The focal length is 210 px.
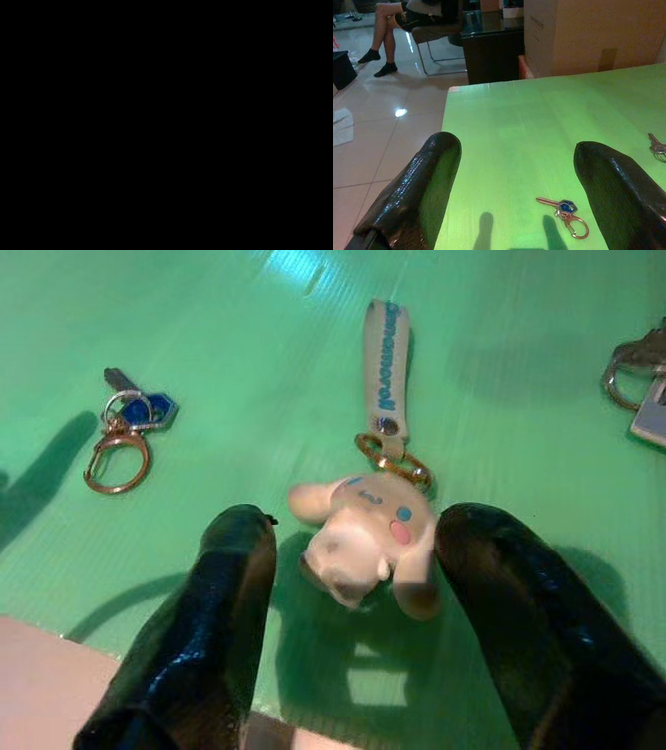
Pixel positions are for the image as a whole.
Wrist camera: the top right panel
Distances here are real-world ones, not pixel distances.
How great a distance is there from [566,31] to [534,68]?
0.238m

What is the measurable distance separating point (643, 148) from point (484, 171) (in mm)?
250

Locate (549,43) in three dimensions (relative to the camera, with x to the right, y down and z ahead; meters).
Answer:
(0.129, -0.222, 0.571)

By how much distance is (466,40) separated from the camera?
0.868m

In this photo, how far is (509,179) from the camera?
29.5 cm

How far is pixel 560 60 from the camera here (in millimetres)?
571

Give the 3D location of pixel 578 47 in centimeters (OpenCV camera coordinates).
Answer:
(20.1, -20.5, 55.6)

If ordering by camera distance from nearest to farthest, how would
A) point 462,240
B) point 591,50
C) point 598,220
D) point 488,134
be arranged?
1. point 598,220
2. point 462,240
3. point 488,134
4. point 591,50

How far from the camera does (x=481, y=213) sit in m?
0.255

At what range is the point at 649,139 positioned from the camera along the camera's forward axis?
1.132ft

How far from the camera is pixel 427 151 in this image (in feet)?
0.256

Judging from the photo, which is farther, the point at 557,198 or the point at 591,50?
the point at 591,50

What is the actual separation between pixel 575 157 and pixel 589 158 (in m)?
0.015

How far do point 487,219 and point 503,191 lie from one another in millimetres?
42

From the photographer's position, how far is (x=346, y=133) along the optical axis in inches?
49.19

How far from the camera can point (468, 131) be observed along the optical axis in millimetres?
390

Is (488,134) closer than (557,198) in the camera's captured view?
No

